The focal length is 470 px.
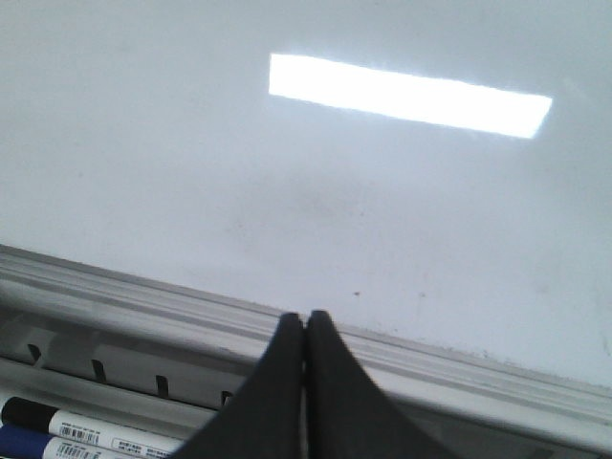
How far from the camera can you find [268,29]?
18.7 centimetres

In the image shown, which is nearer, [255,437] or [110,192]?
[255,437]

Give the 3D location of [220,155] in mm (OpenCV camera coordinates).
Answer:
(-35, -25, 182)

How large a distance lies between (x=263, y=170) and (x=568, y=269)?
11.9 cm

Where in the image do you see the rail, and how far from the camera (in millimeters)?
(144,295), 166 millimeters

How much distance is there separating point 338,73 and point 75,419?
0.247 m

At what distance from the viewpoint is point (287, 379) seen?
82 mm

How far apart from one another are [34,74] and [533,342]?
0.216m

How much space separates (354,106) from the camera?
7.22 inches

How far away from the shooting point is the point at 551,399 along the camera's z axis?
150 millimetres

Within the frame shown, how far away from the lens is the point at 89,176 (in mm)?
184

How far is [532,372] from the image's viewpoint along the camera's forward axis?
6.23 inches

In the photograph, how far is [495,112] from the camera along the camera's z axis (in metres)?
0.182

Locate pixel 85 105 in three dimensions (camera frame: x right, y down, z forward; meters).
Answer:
(-0.089, -0.045, 0.187)

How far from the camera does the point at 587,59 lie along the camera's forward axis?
0.604 feet

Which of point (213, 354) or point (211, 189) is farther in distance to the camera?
point (211, 189)

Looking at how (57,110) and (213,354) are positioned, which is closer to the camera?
(213,354)

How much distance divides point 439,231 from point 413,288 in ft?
0.078
